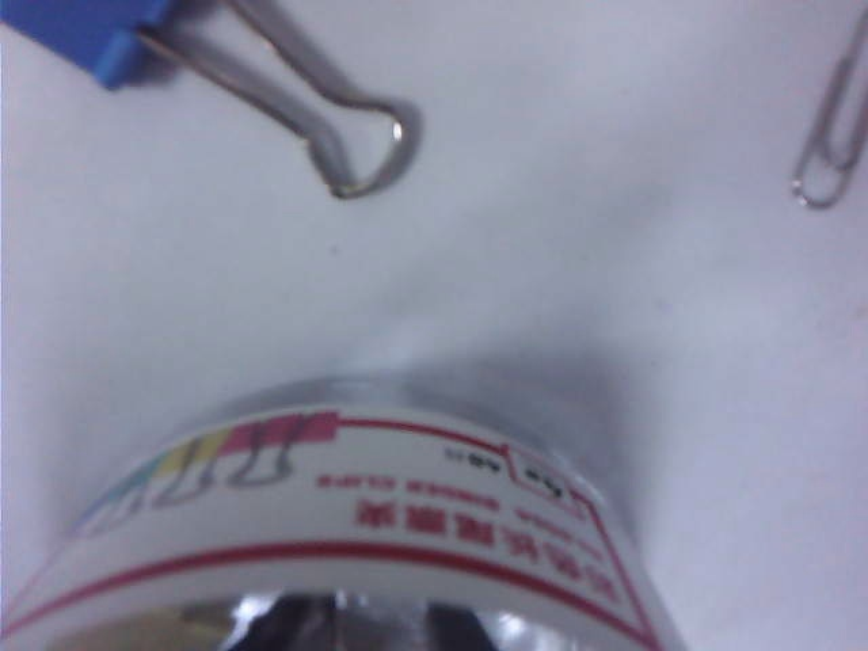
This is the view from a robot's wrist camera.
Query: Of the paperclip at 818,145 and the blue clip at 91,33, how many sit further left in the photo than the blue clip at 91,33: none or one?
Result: None.
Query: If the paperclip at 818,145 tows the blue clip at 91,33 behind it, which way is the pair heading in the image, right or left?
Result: Right.
